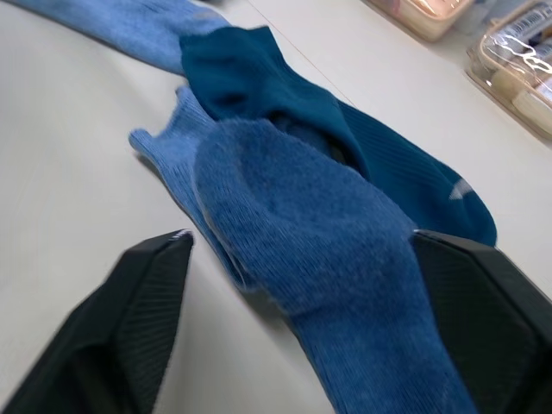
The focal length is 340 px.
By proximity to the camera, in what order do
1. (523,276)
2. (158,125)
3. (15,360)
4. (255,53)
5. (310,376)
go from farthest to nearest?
(255,53) > (158,125) > (310,376) > (15,360) > (523,276)

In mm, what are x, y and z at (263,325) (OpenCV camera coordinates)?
(-4, 42, 118)

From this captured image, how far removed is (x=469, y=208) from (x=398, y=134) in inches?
2.30

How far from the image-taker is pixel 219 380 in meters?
0.10

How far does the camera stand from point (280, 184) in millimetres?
125

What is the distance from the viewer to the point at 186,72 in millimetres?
173

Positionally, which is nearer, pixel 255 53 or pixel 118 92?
pixel 118 92

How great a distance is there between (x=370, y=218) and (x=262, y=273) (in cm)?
4.5

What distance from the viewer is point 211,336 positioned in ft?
0.36

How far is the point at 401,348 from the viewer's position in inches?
4.67

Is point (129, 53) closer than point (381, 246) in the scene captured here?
No

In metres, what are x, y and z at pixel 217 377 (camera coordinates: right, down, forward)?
(-0.018, 0.053, 0.104)

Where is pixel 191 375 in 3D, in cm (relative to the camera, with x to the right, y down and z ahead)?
(-2.6, 5.2, 10.2)

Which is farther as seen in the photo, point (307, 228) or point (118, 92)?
point (118, 92)

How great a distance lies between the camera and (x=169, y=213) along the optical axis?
132mm

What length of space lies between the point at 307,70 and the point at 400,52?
0.429ft

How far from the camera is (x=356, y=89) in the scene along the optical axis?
0.23 meters

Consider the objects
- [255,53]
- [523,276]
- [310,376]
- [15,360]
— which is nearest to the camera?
[523,276]

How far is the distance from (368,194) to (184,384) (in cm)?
9.1

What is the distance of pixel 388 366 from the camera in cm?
11.6

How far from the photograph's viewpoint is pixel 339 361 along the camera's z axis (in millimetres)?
114

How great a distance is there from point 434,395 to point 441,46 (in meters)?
0.35

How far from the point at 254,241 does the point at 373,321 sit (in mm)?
55
